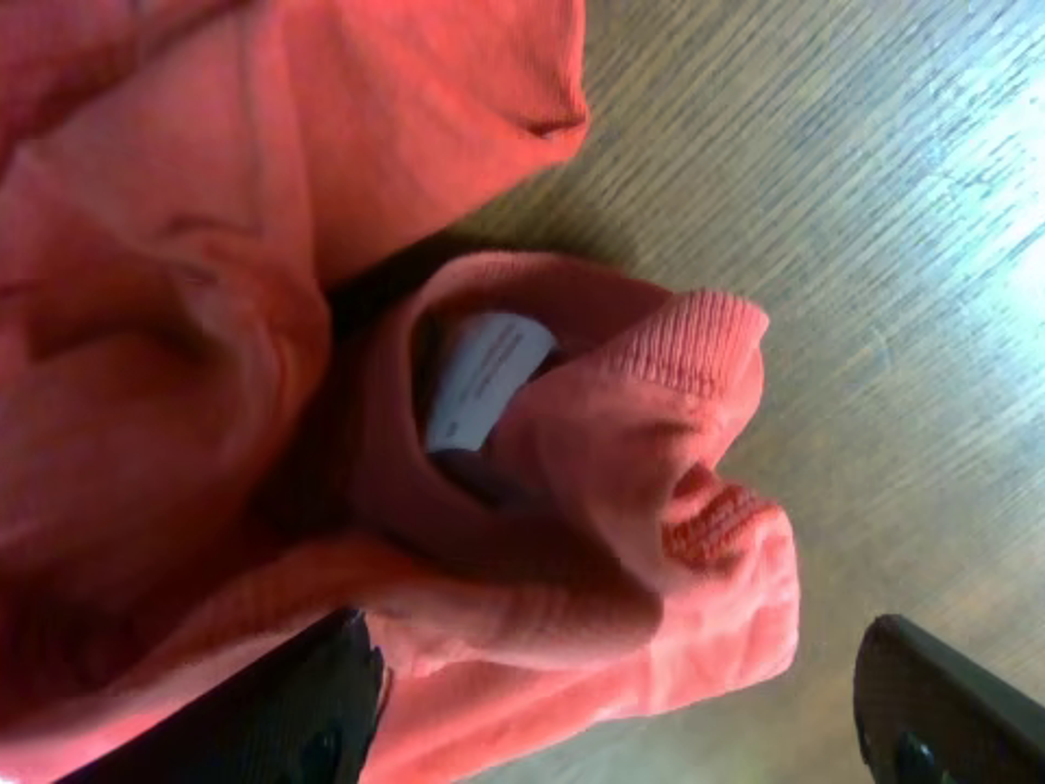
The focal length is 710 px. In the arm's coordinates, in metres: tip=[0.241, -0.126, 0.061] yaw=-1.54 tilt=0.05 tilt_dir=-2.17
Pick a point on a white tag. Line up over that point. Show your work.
White tag: at (501, 347)
Where the gripper would land: (607, 526)
Gap right in the image ≈ -0.018 m
Gap up in the image ≈ 0.022 m
Image right, in the arm's axes = (cos(yaw), sin(yaw)) = (cos(-1.54), sin(-1.54)) = (0.031, -1.000)
Image up, in the arm's axes = (-sin(yaw), cos(yaw)) = (1.000, 0.031)
Move = gap right · image right + gap up · image up = -0.018 · (0.031, -1.000) + 0.022 · (1.000, 0.031) = (0.021, 0.019) m
Goal = tip + move = (0.241, -0.126) + (0.021, 0.019) = (0.262, -0.107) m
Length of the move = √(0.021² + 0.019²) = 0.028 m
Lined up before moving (within 0.02 m)? 0.028 ≥ 0.02, so no
